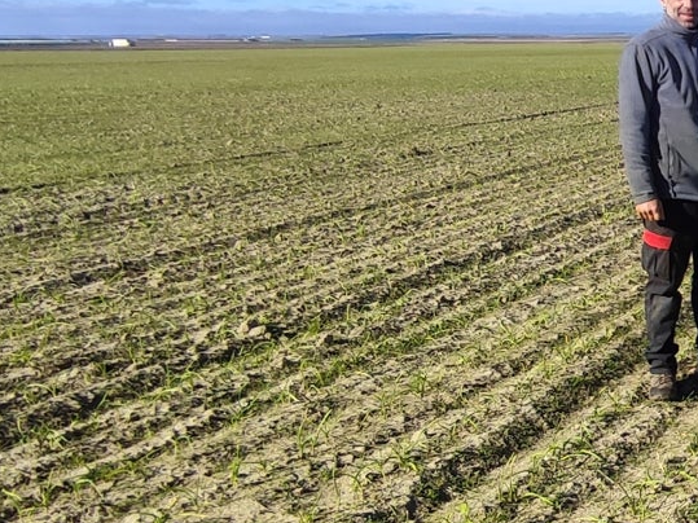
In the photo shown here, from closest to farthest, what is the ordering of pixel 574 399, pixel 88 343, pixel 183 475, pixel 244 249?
pixel 183 475 < pixel 574 399 < pixel 88 343 < pixel 244 249

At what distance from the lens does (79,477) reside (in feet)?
14.6

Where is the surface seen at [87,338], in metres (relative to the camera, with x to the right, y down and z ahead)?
(-1.59, 0.47, 6.47)

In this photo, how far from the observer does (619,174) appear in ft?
43.8

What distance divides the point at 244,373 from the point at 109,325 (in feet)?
4.48

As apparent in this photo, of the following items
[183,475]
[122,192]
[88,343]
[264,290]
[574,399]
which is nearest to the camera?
[183,475]

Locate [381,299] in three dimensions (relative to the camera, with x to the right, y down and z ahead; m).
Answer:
(0.23, 0.27, 7.30)

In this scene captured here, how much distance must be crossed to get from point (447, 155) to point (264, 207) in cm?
516

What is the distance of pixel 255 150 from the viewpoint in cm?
1672

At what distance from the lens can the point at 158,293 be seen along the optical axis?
7567 mm

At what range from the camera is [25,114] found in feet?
83.5

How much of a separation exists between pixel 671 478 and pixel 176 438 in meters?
2.24

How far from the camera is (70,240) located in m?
9.58

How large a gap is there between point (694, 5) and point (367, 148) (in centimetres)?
1228

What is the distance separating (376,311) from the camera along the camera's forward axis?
23.0 feet

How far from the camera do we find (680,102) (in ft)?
16.1

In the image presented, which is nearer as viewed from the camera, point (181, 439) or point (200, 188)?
point (181, 439)

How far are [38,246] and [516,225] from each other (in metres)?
4.37

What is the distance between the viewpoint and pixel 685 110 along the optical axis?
16.0ft

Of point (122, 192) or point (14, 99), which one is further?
point (14, 99)

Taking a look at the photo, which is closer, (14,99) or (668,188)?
(668,188)

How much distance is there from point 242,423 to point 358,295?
8.03ft

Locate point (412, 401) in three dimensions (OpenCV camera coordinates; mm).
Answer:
(326, 719, 5307)
